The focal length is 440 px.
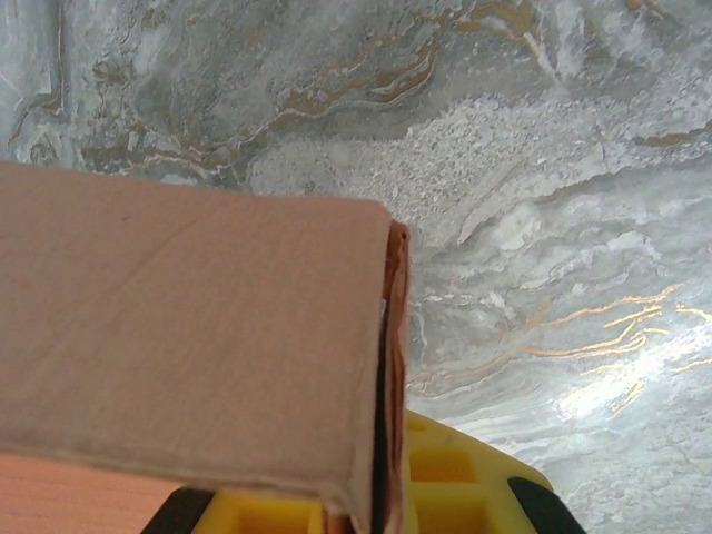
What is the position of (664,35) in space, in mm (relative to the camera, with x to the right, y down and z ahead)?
(103, -78, 144)

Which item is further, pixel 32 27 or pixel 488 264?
pixel 32 27

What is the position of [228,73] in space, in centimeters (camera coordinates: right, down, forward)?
(-6.9, -10.4, 23.2)

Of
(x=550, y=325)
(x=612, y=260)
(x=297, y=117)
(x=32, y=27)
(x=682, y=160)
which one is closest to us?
(x=682, y=160)

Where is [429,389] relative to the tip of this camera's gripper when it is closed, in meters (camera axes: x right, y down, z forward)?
(0.041, 0.035, 0.157)

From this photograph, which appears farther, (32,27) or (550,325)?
(32,27)

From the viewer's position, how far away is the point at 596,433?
0.212m

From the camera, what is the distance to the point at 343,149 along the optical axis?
217mm

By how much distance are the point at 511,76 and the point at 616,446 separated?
18.0 centimetres

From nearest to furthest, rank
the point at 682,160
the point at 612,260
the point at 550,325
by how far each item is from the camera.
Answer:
the point at 682,160 < the point at 612,260 < the point at 550,325

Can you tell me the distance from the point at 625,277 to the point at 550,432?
0.094 m

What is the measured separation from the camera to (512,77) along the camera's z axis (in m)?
0.170

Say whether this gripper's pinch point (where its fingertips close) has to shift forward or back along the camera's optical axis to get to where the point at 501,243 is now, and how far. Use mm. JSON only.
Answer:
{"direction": "forward", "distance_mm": 105}

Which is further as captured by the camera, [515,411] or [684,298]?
[515,411]

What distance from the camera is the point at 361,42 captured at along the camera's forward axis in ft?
0.633

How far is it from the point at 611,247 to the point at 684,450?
10.2 cm

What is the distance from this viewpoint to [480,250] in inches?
8.04

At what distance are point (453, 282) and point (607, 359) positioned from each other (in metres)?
0.077

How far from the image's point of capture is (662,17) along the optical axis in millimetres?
143

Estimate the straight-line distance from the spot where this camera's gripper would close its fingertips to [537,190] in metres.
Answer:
0.134

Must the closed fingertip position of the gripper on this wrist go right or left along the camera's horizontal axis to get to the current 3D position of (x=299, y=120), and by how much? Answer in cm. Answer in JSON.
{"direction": "left", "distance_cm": 3.1}

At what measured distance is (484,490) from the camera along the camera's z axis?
6.0cm

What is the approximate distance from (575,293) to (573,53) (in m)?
0.097

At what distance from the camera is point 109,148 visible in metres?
0.302

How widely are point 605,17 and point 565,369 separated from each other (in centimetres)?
14.8

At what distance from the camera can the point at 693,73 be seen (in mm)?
145

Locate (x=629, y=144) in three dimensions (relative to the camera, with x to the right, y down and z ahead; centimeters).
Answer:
(10.1, -4.6, 16.1)
